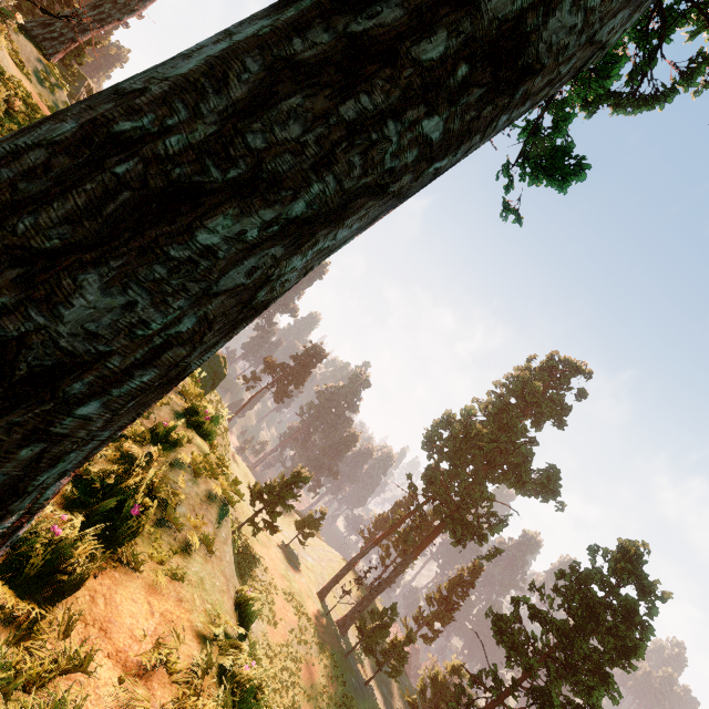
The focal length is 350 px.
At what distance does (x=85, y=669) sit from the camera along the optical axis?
221cm

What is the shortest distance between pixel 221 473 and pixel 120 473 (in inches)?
54.9

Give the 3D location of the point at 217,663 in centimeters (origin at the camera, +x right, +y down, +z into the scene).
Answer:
(-120, 271, 311)

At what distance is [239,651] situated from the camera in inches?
139

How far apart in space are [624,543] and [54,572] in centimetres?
3200

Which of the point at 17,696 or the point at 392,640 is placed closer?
the point at 17,696

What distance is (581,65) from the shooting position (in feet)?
7.16

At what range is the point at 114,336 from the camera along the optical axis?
1.28m

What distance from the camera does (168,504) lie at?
3830 millimetres

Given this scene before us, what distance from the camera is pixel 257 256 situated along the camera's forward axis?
1502mm

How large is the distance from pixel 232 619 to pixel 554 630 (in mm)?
25860

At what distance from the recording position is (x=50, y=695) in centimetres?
191

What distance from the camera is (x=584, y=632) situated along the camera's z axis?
69.5ft

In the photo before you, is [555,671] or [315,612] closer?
[555,671]

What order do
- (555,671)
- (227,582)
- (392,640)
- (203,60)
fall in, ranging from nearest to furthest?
(203,60), (227,582), (555,671), (392,640)

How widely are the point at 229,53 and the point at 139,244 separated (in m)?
0.80

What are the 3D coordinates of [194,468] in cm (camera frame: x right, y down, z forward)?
(-201, 142, 445)

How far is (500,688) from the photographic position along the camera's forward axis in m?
20.2

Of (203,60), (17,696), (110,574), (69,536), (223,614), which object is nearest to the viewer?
(203,60)

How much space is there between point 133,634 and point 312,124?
3583 mm

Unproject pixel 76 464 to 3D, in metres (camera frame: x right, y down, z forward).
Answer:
(-1.23, 0.49, 1.57)

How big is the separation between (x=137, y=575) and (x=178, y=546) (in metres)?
0.56

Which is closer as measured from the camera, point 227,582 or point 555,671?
point 227,582
